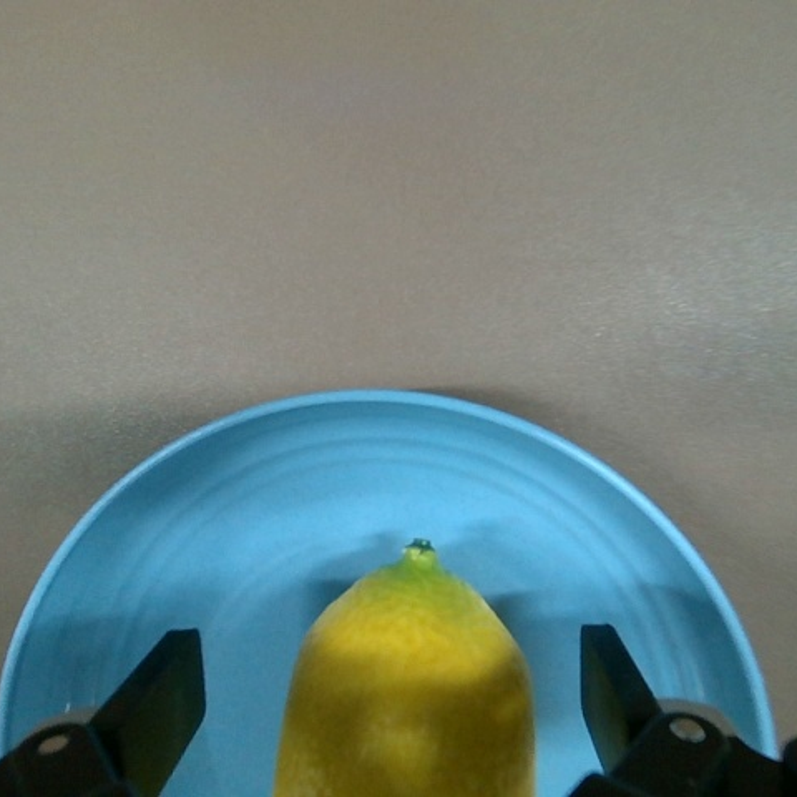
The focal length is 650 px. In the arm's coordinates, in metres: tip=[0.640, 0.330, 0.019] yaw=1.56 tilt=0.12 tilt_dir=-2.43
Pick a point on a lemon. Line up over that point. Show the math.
Lemon: pixel (407, 689)
Spot straight below the gripper: (393, 635)
Error right in the picture ≈ 0.008 m
Error up in the picture ≈ 0.003 m
Picture right, in the arm's axes = (cos(yaw), sin(yaw)) = (cos(1.56), sin(1.56)) = (0.011, 1.000)
Picture up, in the arm's axes = (-sin(yaw), cos(yaw)) = (-1.000, 0.011)
Move = error right × picture right + error up × picture up = 0.008 × (0.011, 1.000) + 0.003 × (-1.000, 0.011) = (-0.003, 0.008) m
Goal = tip + move = (0.640, 0.330) + (-0.003, 0.008) = (0.637, 0.338) m
Length of the move = √((-0.003)² + 0.008²) = 0.009 m
Already lined up (within 0.02 m)? 0.009 < 0.02, so yes
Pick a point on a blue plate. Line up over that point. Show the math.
Blue plate: pixel (148, 530)
Spot straight below the gripper: (393, 635)
Error right in the picture ≈ -0.064 m
Error up in the picture ≈ 0.027 m
Picture right, in the arm's axes = (cos(yaw), sin(yaw)) = (cos(1.56), sin(1.56)) = (0.011, 1.000)
Picture up, in the arm's axes = (-sin(yaw), cos(yaw)) = (-1.000, 0.011)
Move = error right × picture right + error up × picture up = -0.064 × (0.011, 1.000) + 0.027 × (-1.000, 0.011) = (-0.028, -0.064) m
Goal = tip + move = (0.640, 0.330) + (-0.028, -0.064) = (0.612, 0.266) m
Length of the move = √((-0.028)² + (-0.064)²) = 0.070 m
Already lined up (within 0.02 m)? 0.070 ≥ 0.02, so no
